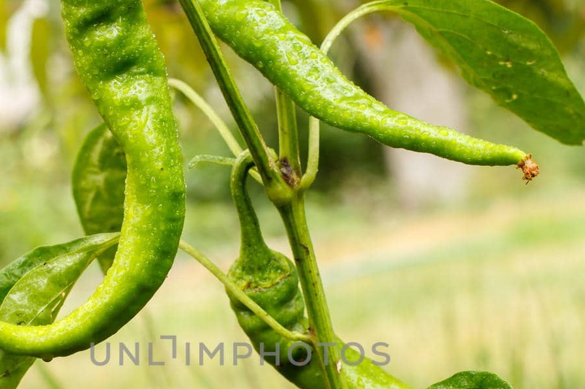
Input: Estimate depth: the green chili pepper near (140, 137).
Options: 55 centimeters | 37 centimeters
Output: 37 centimeters
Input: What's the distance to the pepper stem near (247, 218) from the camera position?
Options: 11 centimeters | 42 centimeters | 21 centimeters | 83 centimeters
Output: 42 centimeters
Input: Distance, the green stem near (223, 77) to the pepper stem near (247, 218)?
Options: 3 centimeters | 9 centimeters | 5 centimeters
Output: 5 centimeters
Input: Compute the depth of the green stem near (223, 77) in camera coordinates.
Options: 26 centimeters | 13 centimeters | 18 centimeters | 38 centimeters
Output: 38 centimeters
